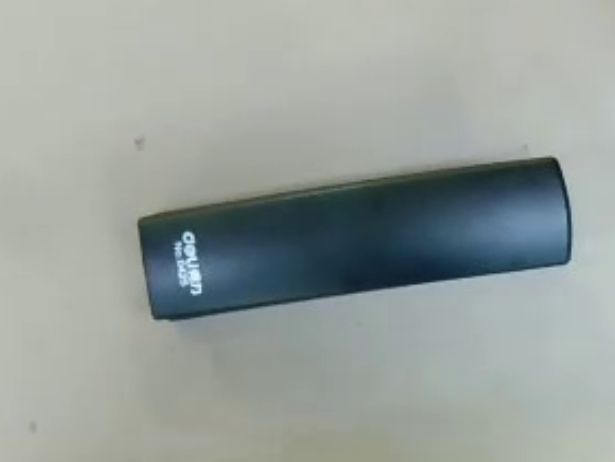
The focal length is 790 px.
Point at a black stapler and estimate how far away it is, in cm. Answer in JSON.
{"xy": [353, 239], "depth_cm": 19.4}
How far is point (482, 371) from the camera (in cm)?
24.7
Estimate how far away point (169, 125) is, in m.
0.233
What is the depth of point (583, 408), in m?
0.250
